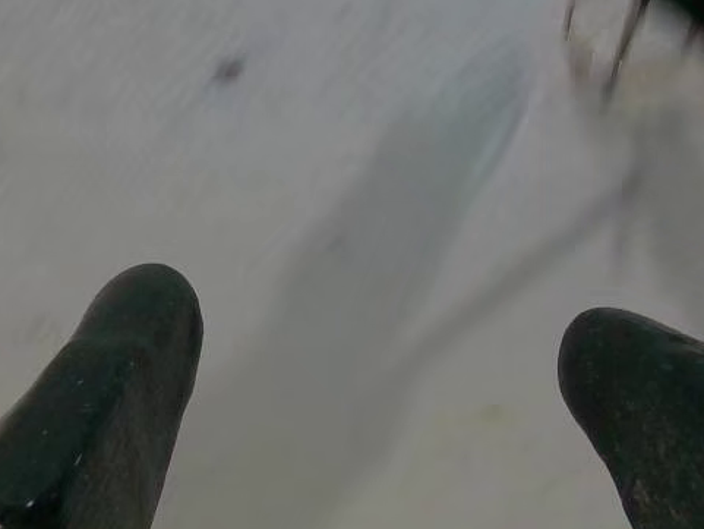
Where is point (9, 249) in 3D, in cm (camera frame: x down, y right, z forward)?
(-0.6, -13.8, 23.8)

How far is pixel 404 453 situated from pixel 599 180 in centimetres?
18.4

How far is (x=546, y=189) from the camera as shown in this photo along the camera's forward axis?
259 mm

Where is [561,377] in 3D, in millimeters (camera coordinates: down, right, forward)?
(20, 37, 106)

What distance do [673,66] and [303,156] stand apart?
14.9cm

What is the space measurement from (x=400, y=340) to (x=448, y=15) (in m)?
0.149

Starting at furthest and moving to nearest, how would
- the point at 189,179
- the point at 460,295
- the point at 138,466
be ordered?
the point at 460,295 > the point at 189,179 > the point at 138,466

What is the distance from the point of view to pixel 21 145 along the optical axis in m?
0.217

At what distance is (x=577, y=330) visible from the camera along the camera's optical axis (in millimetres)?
103

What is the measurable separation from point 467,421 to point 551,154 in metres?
0.159

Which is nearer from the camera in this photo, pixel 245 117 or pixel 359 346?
pixel 245 117

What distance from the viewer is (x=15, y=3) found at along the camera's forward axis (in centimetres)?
19.3

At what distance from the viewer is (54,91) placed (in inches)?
8.22

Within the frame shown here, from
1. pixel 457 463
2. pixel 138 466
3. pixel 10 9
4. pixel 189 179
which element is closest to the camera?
pixel 138 466

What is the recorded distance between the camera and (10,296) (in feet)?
0.817

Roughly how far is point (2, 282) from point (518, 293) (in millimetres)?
230

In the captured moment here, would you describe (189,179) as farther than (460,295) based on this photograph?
No

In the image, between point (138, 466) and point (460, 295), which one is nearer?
point (138, 466)

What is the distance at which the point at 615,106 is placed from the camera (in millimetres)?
242

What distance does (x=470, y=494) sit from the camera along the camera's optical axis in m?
0.372

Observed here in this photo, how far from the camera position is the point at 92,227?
238 mm

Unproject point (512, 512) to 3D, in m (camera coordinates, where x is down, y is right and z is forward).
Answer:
(0.164, 0.107, 0.389)

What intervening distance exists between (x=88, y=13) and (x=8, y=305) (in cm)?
12.8
